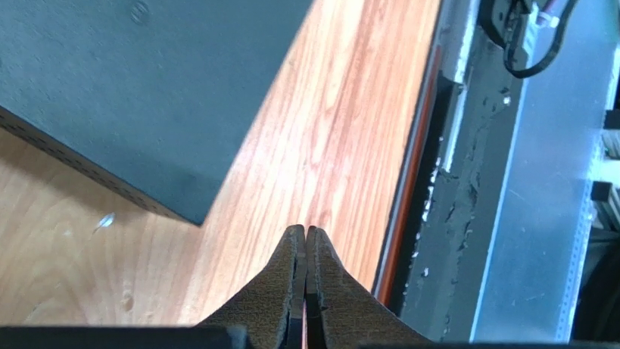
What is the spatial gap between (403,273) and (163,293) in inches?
6.67

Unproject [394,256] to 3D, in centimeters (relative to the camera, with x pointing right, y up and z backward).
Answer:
(4.9, -4.7, -28.5)

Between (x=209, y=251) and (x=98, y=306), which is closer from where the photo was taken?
(x=98, y=306)

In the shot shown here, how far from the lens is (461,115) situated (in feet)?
1.053

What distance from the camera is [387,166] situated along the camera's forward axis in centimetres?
26.0

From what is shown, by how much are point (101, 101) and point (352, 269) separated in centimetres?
16.5

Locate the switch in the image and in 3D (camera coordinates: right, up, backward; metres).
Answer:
(79,28), at (-0.049, 0.031, -0.104)

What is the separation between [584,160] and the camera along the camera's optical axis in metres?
0.640

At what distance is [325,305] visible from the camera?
0.088 m

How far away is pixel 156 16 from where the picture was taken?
0.117m

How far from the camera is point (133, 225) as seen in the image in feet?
0.483

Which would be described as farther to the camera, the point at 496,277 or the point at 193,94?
the point at 496,277

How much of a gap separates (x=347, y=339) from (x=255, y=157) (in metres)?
0.120

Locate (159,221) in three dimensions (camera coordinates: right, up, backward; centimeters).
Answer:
(-4.7, -1.5, -15.4)

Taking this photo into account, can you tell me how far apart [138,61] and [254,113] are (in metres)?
0.039

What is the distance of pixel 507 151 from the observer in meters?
0.388

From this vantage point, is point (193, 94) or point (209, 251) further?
point (209, 251)

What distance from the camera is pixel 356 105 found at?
0.231 metres
